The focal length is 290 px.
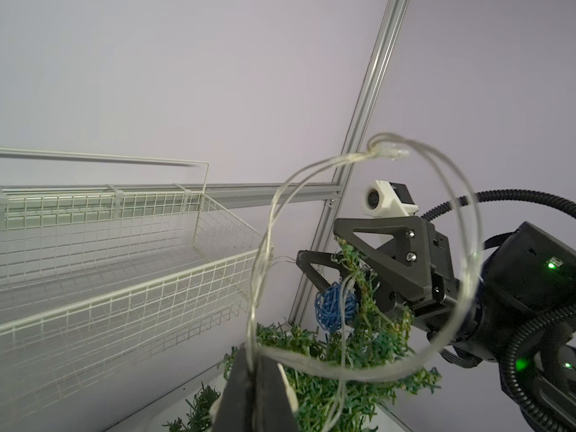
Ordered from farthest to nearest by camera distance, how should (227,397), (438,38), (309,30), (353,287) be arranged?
(438,38)
(309,30)
(353,287)
(227,397)

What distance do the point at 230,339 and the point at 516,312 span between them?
21.58 inches

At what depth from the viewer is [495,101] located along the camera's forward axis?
1.862 feet

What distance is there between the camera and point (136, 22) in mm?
276

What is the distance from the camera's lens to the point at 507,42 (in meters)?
0.55

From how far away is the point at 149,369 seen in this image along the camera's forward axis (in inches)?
19.81

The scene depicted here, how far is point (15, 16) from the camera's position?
0.21 metres

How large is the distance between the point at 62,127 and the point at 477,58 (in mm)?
688

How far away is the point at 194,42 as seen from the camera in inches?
13.03

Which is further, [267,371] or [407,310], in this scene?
[407,310]

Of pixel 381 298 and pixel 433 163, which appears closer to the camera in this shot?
pixel 381 298

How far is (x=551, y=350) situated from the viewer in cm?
25.5

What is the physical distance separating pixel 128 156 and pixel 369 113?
1.845 ft

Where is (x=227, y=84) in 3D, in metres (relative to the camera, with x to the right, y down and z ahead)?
(-0.086, -0.174, 0.392)

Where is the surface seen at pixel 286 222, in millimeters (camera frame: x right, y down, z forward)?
(-7, 13, 662)

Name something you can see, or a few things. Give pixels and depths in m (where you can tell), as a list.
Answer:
- string lights [272,223]
- blue ball [335,306]: 0.231 m

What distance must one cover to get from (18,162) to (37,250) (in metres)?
0.09

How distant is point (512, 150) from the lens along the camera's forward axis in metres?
0.56
